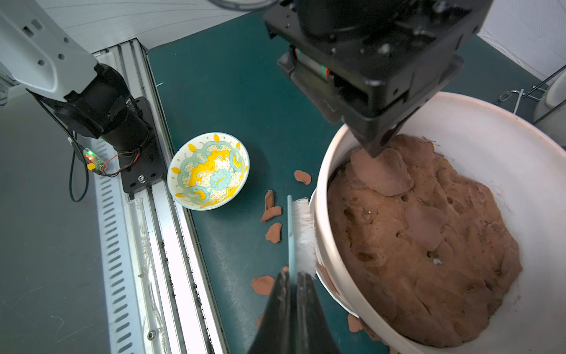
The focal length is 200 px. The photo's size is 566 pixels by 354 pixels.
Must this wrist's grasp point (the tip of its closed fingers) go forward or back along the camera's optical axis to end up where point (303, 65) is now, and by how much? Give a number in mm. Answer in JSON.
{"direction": "forward", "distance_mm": 37}

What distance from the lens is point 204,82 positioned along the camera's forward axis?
47.2 centimetres

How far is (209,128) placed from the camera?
414 mm

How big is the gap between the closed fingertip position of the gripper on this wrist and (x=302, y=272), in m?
0.014

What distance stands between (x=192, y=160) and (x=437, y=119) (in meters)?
0.356

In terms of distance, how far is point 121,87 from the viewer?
293mm

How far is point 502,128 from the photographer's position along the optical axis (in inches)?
7.73

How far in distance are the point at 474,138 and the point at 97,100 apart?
46.9cm

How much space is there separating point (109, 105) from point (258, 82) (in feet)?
0.920

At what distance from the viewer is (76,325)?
0.282m

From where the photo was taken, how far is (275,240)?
12.35 inches

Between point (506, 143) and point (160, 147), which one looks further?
point (160, 147)

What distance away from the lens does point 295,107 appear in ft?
1.388

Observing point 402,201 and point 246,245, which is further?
point 246,245

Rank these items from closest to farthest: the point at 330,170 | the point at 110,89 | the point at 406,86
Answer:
the point at 406,86 → the point at 330,170 → the point at 110,89

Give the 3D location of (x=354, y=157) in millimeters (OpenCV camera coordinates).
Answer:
(75, -17, 220)

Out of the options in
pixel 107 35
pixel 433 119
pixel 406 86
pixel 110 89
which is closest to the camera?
pixel 406 86

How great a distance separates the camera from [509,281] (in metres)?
0.183

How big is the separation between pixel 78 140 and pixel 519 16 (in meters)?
0.966

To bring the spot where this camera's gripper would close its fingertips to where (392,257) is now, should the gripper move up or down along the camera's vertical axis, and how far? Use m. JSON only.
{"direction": "down", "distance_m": 0.023}

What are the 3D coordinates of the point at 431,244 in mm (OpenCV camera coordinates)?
(140, 63, 191)

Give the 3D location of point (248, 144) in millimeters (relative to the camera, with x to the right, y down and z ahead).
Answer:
(-74, -54, 392)

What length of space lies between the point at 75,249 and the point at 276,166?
1.170 ft

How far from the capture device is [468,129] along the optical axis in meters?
0.215

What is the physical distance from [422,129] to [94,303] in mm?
501

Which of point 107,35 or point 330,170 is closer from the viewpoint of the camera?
point 330,170

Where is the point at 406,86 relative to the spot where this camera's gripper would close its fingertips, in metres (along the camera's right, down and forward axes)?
(0.059, -0.091, 0.004)
